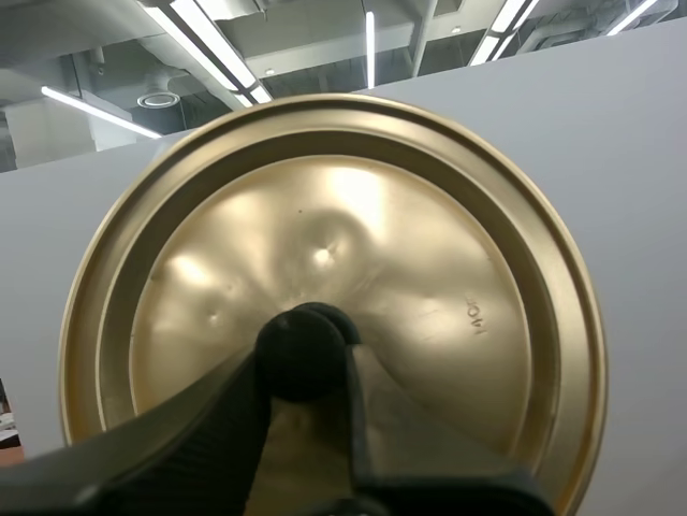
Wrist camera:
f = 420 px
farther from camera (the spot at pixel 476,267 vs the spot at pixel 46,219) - The spot at pixel 46,219.
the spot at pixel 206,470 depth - 8 centimetres.
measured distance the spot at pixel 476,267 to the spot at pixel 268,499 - 10 centimetres.
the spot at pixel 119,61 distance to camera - 282 centimetres.
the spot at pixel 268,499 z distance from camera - 14 centimetres.
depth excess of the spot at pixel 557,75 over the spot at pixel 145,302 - 35 centimetres.
